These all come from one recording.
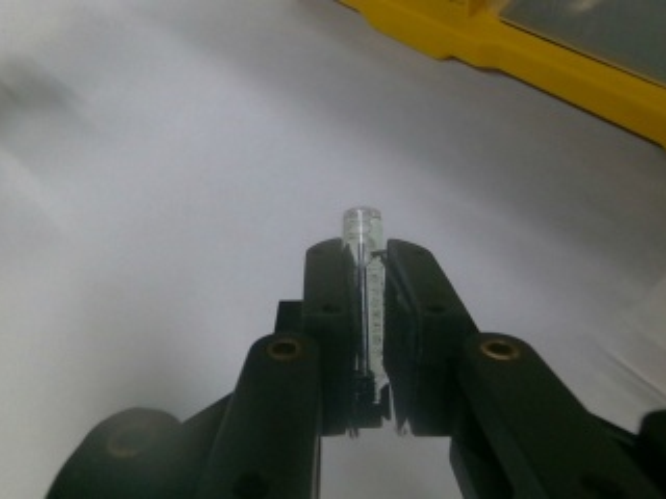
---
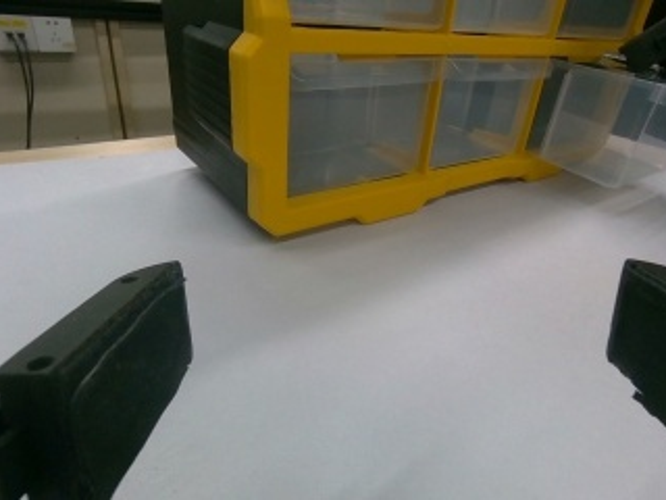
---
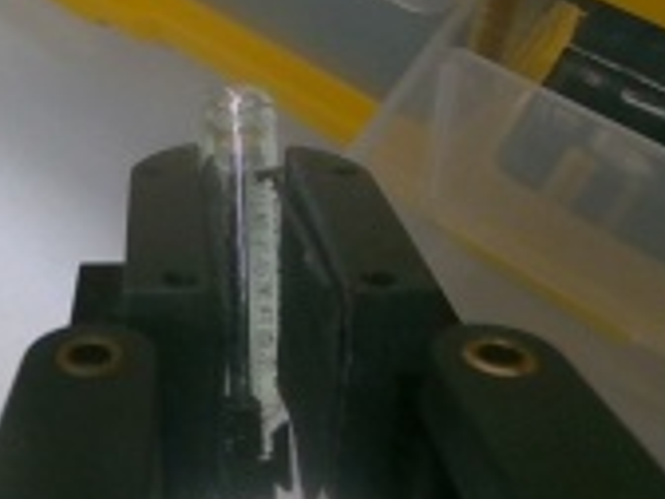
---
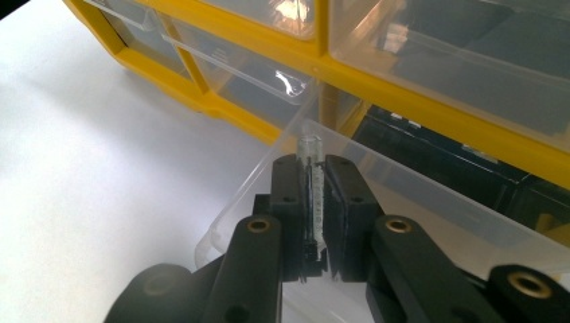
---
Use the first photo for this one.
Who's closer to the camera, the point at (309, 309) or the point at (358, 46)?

the point at (309, 309)

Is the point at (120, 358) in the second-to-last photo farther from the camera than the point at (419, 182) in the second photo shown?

no

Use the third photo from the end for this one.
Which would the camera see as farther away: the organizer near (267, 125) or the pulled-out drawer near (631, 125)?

the pulled-out drawer

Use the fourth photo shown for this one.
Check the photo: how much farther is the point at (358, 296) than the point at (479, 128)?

~85mm

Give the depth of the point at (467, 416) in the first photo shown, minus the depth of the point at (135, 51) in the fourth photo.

-222mm

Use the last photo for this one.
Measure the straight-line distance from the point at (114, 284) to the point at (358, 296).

~173mm

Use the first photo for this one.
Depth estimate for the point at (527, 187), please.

~193mm

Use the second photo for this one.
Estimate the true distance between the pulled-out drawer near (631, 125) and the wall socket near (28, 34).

~1321mm

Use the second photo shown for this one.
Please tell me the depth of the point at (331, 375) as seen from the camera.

~187mm

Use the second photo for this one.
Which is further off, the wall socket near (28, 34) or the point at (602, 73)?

the wall socket near (28, 34)

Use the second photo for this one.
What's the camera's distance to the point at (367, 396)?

~179mm

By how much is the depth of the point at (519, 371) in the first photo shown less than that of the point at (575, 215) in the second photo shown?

286mm

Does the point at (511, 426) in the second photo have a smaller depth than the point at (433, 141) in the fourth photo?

yes

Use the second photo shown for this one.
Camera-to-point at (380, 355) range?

~200mm

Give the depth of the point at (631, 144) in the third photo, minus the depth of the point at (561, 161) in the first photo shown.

-38mm

